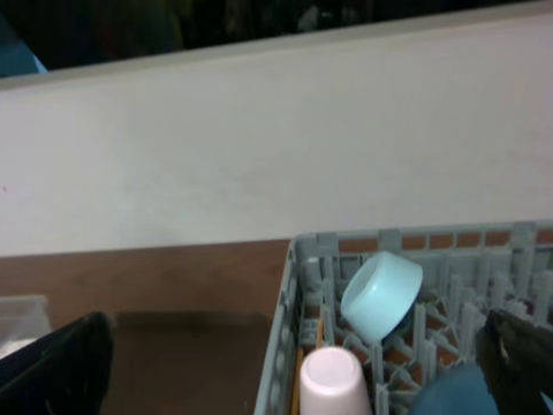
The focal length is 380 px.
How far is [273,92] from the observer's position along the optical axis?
2.150 ft

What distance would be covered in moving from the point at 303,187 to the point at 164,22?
40.0 centimetres

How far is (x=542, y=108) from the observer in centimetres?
60.8

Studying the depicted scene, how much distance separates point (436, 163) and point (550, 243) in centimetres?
22.4

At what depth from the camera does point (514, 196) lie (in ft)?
2.213

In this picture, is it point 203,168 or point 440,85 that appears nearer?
point 440,85

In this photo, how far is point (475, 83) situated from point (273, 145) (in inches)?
14.15

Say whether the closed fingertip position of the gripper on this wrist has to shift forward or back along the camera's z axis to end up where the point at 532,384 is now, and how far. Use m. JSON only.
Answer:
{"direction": "back", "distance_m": 0.021}

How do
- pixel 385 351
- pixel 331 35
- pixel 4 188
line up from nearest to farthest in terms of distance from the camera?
pixel 385 351, pixel 331 35, pixel 4 188

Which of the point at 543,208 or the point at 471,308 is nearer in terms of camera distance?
the point at 471,308

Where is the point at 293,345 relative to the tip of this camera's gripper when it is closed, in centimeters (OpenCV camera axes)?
(1.8, 13.6, 36.8)

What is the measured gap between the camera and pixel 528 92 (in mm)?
601

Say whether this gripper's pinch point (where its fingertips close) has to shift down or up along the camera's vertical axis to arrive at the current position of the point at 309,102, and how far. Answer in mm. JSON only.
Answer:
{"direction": "up", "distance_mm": 220}

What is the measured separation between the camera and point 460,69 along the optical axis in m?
0.601

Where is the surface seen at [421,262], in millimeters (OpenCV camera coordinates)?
(220, 83, 558)

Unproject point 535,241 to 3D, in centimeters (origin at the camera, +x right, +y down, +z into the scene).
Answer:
(37.1, 4.9, 51.9)

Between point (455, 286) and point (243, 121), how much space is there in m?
0.442

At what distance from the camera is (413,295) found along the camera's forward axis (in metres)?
0.411

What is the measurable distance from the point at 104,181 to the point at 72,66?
233mm

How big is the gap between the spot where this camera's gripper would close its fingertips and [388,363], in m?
0.396

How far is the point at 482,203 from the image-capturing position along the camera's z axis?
687mm

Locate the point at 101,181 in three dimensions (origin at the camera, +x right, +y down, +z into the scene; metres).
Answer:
(-0.355, -0.053, 0.772)

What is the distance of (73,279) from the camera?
0.753 meters

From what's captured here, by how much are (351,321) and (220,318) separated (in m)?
0.227

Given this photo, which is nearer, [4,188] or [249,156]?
[249,156]

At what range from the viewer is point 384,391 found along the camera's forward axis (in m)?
0.332

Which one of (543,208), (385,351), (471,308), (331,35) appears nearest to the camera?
(471,308)
